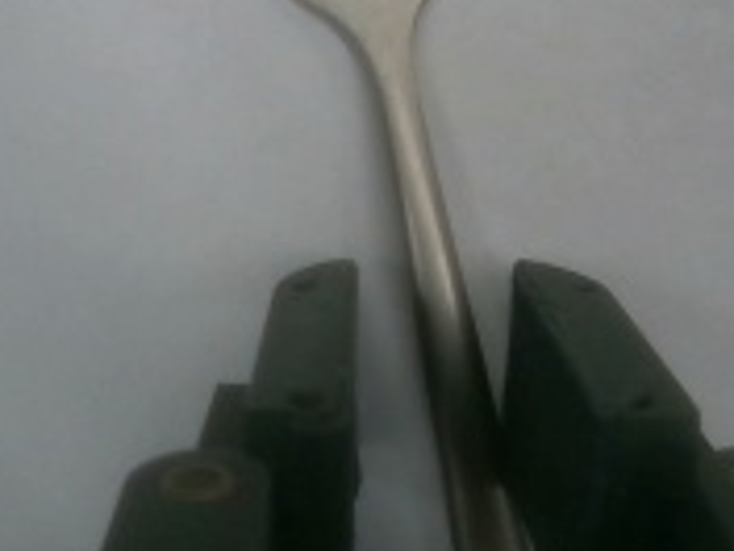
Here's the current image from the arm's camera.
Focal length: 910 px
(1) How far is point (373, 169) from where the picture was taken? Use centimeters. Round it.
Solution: Somewhere near 11 centimeters.
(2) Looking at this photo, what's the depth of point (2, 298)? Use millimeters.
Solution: Roughly 111 millimeters.
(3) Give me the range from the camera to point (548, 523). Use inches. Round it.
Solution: 3 inches, roughly.
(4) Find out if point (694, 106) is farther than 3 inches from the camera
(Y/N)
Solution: Y
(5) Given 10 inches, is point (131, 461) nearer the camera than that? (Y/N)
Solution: Y
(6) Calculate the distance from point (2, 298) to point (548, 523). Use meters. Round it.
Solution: Straight line: 0.07 meters.
